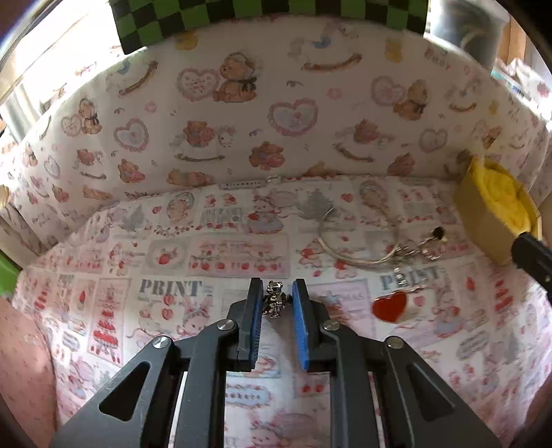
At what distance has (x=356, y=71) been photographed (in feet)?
0.340

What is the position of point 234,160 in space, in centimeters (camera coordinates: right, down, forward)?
(-3.4, -5.9, 17.0)

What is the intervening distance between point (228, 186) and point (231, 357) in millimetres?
150

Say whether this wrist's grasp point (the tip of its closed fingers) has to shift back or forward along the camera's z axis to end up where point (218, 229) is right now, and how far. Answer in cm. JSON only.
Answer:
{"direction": "forward", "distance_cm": 3.0}

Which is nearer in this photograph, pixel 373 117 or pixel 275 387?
pixel 275 387

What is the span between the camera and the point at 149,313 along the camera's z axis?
12.4 centimetres

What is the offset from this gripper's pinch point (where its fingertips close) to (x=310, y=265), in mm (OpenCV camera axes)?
(25, -10, 12)

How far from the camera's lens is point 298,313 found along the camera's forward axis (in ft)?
0.313

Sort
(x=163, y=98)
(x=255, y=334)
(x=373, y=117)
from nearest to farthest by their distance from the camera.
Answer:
(x=255, y=334)
(x=163, y=98)
(x=373, y=117)

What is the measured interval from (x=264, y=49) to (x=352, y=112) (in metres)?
0.079

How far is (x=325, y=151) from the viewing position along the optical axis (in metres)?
0.167

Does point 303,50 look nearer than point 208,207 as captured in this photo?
Yes

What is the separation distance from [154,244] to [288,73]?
166 millimetres

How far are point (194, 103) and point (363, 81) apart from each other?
0.388 feet

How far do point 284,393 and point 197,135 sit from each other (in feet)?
0.610

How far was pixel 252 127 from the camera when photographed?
14.4 cm

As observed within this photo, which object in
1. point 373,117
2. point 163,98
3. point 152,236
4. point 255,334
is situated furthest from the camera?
point 152,236

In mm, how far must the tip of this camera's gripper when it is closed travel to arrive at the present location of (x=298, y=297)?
31

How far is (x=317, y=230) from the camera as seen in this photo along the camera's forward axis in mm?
158

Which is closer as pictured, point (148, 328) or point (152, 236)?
point (148, 328)

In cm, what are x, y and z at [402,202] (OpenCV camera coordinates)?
(11.7, -2.5, 16.7)

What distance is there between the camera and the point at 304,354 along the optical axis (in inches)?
2.80

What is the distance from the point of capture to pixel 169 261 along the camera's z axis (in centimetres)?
14.8

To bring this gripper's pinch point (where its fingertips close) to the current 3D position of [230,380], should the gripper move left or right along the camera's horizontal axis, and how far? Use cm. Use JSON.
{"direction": "left", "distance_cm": 2.5}

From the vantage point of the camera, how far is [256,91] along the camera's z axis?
0.393 ft

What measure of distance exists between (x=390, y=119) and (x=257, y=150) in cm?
11.3

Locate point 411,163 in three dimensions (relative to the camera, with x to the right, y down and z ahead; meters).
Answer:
(0.136, -0.066, 0.171)
